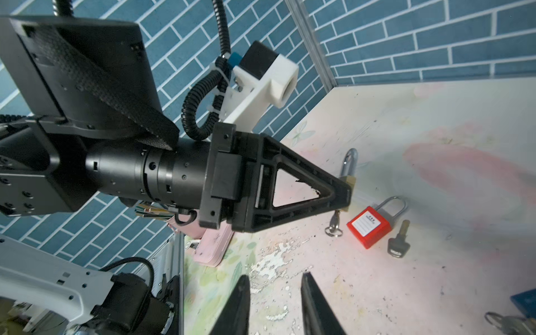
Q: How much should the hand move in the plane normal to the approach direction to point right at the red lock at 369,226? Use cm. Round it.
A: right by 14, down by 9
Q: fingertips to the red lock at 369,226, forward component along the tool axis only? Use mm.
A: 147
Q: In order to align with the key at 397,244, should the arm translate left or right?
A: right
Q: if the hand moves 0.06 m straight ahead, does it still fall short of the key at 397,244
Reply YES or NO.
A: YES
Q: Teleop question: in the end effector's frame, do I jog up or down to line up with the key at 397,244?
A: down
